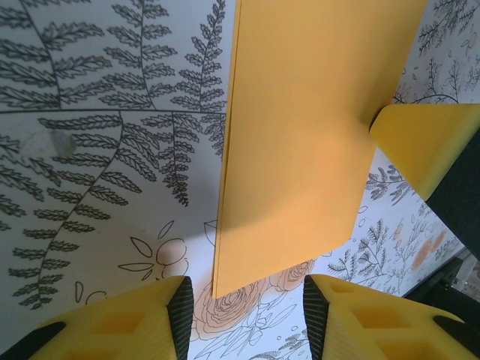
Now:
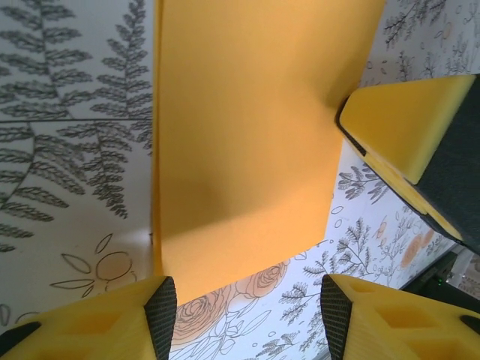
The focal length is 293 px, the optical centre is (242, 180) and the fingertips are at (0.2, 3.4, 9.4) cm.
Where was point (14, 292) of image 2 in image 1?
[89, 270]
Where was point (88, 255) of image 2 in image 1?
[152, 240]
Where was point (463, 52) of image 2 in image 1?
out of view
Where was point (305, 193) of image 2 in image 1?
[338, 191]
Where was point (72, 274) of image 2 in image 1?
[136, 257]
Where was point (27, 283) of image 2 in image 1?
[99, 263]
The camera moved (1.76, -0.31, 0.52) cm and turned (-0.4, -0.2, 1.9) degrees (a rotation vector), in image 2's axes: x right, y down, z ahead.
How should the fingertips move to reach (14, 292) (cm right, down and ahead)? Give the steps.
In image 1: (89, 270)
Lens distortion: small
Corrected for the turn = (89, 270) rotated by (0.4, 0.2, -1.9) degrees = (94, 273)
Shift in x = 94 - 14 = 80 px
Pixels from centre = 94 - 242 = -148 px
Depth = (focal length * move right - pixels from centre * move ahead) / shift = (293 * 1.76 - (-148) * 0.52) / 80 = (515.68 - (-76.96)) / 80 = 592.64 / 80 = 7.4 cm
Right of the camera = (x - centre x) * depth / focal length = (14 - 242) * 7.4 / 293 = -5.8 cm
Down from the camera = (y - centre y) * depth / focal length = (292 - 180) * 7.4 / 293 = 2.8 cm
Offset = (right, down, depth) - fingertips = (-5.8, 2.8, 7.4) - (0.2, 3.4, 9.4) = (-6.0, -0.6, -2.0) cm
Between the fingers? no
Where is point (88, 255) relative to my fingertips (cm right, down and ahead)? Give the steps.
In image 1: (152, 240)
Lens distortion: small
Corrected for the turn = (152, 240) rotated by (0.4, 0.2, -1.9) degrees = (155, 241)
Shift in x = 155 - 88 = 67 px
Pixels from centre = 155 - 242 = -87 px
Depth = (focal length * move right - pixels from centre * move ahead) / shift = (293 * 1.76 - (-87) * 0.52) / 67 = (515.68 - (-45.24)) / 67 = 560.92 / 67 = 8.4 cm
Right of the camera = (x - centre x) * depth / focal length = (88 - 242) * 8.4 / 293 = -4.4 cm
Down from the camera = (y - centre y) * depth / focal length = (255 - 180) * 8.4 / 293 = 2.2 cm
Offset = (right, down, depth) - fingertips = (-4.4, 2.2, 8.4) - (0.2, 3.4, 9.4) = (-4.6, -1.2, -1.0) cm
Between the fingers? maybe
